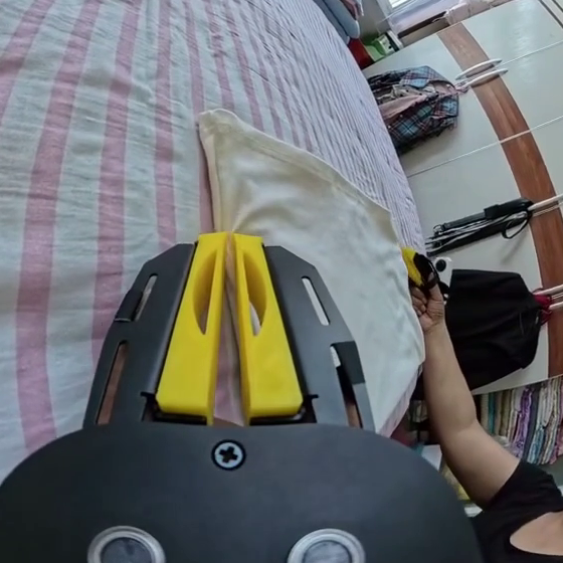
For the log: distance between pixel column 31, row 400 and pixel column 424, row 201? I need it in feet. Answer in JSON.
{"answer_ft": 11.4}
Pixel column 409, row 111 further away than pixel column 222, row 60? Answer in JSON.
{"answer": true}
delta depth pixel column 424, row 201 vs pixel column 395, row 168? I need it in feet. Answer in JSON.
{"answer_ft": 4.0}
